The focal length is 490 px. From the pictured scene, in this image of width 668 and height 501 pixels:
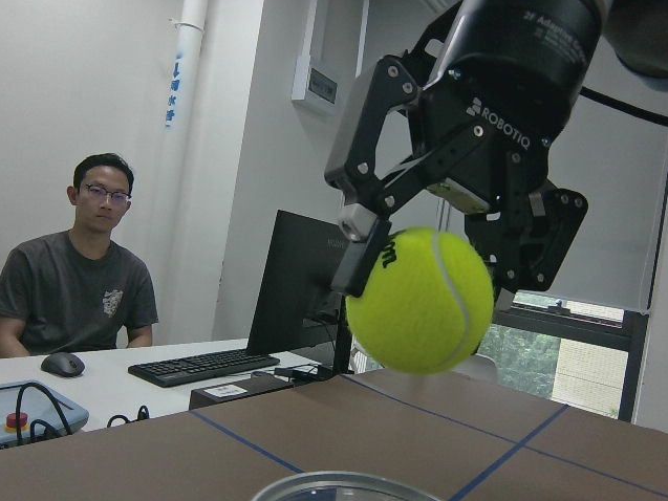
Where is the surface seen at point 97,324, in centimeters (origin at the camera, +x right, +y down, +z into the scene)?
(-76.9, 24.0, 157.9)

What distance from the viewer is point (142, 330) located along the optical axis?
171.7 centimetres

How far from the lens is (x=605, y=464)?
0.806m

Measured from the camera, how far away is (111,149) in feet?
7.831

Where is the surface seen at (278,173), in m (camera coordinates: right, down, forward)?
(-0.297, -0.412, 2.603)

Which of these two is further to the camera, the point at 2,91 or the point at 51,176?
the point at 51,176

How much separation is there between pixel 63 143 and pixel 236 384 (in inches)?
68.36

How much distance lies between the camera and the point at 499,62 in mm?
220

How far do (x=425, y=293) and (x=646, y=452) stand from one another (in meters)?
0.953

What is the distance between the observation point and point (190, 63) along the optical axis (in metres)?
2.465

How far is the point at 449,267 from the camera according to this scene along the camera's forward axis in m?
0.204

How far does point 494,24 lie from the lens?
0.732ft

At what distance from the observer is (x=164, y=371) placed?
120.2 centimetres

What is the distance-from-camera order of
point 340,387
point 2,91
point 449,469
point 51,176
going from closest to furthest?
point 449,469
point 340,387
point 2,91
point 51,176

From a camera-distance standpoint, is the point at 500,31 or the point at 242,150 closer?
the point at 500,31

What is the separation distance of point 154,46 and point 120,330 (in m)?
1.518

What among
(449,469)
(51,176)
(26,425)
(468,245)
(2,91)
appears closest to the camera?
(468,245)

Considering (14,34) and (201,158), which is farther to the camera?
(201,158)

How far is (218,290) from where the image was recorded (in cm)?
234.7

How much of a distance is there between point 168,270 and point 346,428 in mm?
1956

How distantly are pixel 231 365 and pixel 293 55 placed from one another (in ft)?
6.047

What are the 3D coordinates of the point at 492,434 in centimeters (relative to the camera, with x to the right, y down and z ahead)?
(28.3, 32.9, 86.7)

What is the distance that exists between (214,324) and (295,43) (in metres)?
1.526
